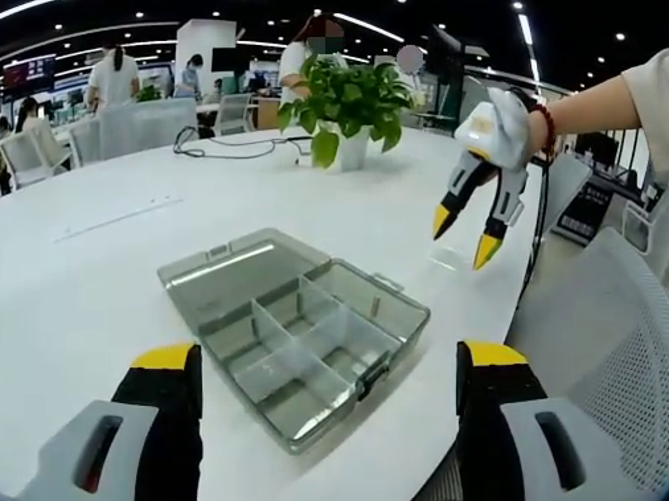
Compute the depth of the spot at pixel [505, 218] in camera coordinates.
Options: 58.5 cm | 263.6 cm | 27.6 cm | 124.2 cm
27.6 cm
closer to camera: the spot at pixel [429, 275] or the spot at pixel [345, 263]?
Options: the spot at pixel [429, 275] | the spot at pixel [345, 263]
the spot at pixel [345, 263]
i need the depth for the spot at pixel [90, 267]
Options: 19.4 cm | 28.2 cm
28.2 cm
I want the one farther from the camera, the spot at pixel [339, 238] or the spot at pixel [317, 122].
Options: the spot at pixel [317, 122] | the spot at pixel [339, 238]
the spot at pixel [317, 122]
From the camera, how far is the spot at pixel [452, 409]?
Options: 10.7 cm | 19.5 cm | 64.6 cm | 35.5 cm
19.5 cm
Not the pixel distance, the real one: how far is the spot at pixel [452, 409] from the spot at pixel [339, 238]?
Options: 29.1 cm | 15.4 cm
29.1 cm
